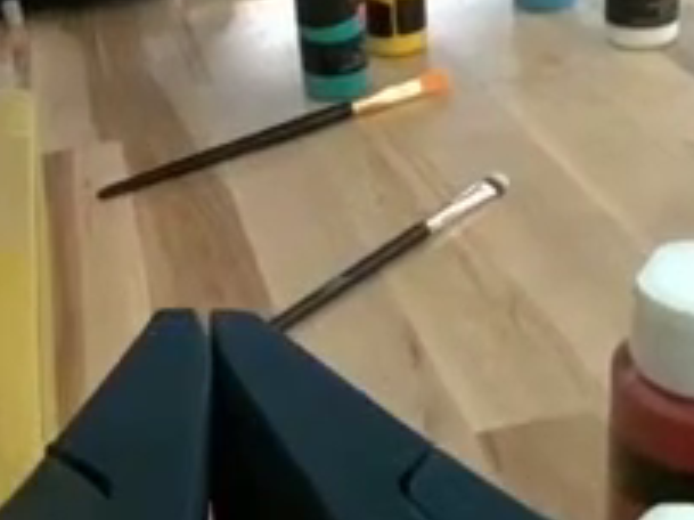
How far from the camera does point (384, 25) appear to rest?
59.9cm

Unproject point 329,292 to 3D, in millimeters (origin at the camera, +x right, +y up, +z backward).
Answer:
(-8, -12, -425)

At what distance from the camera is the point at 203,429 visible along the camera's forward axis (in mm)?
78

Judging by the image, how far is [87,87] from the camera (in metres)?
0.609

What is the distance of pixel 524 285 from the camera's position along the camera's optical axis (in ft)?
1.402

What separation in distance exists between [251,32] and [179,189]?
0.187 meters

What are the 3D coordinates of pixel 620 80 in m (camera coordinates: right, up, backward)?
(0.128, 0.088, -0.563)

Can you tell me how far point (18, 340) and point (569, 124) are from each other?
0.267 metres

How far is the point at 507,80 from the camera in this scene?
1.882 feet

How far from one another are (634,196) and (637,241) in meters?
0.032

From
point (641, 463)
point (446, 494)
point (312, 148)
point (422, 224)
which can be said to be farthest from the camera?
point (312, 148)

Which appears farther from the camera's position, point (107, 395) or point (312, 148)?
point (312, 148)

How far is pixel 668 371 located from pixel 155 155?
333 millimetres

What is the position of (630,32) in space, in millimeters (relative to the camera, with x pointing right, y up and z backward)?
(139, 116, -588)

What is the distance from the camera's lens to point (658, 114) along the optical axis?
53.0cm

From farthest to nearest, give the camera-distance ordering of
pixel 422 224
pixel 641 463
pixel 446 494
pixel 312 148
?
pixel 312 148 > pixel 422 224 > pixel 641 463 > pixel 446 494

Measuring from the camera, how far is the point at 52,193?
50.8 centimetres

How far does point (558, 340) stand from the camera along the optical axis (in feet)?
1.311

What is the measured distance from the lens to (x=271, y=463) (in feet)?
0.258

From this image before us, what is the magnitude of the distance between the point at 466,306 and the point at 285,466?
345mm

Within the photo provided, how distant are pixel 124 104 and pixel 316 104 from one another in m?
0.105
